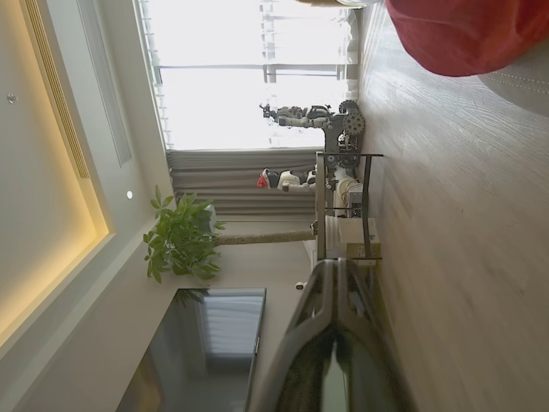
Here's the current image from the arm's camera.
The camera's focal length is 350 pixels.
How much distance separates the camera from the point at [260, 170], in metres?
Roughly 4.166 metres.

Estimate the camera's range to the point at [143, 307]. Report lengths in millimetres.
3351 millimetres or so.

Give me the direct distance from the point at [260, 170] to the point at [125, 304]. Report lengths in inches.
approx 75.0 inches

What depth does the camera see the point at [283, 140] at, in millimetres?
Depth: 4131 millimetres.

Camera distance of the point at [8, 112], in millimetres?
I'd estimate 3001 millimetres.

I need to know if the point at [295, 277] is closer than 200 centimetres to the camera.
No

